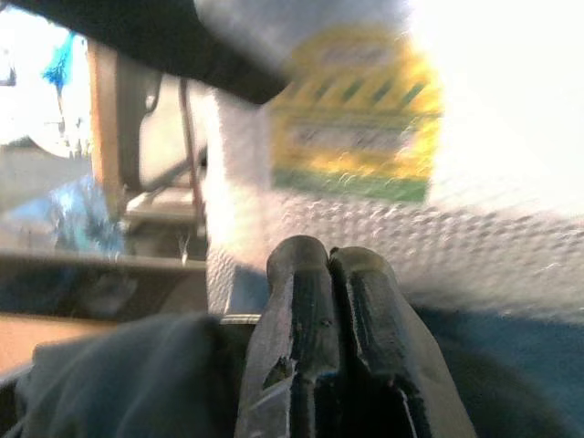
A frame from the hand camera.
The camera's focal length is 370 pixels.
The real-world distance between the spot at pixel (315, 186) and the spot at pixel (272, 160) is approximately three centimetres.
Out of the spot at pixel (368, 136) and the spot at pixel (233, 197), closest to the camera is the spot at pixel (368, 136).
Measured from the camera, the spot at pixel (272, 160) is twenty-two centimetres away.
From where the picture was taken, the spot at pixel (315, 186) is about twenty-two centimetres away.
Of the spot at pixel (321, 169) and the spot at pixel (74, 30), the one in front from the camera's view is the spot at pixel (74, 30).
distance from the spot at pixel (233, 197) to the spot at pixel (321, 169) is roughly six centimetres
